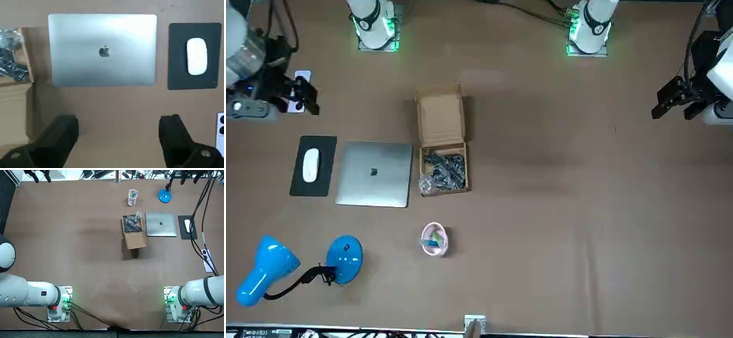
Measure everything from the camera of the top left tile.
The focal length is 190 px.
Does the white mouse located at column 196, row 55 measure less than 0.03 m from side to side? (yes/no)
no

How far does the laptop located at column 103, row 50 lie from the point of view of this shot?
Its depth is about 0.566 m.

What length does the white mouse located at column 196, row 55 have?
Probably 0.111 m.

